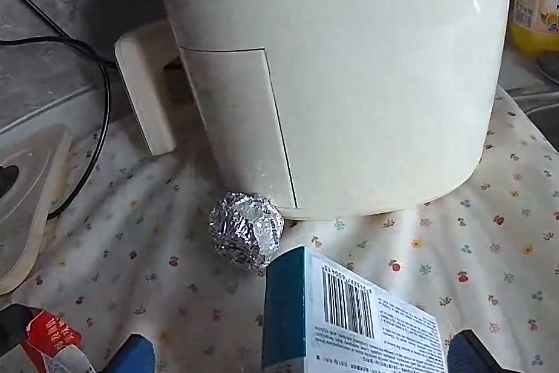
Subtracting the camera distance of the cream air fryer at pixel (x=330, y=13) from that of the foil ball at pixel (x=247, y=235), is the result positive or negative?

positive

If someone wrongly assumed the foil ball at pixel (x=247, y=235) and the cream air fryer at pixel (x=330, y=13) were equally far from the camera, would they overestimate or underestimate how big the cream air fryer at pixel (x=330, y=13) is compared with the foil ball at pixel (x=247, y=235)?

overestimate

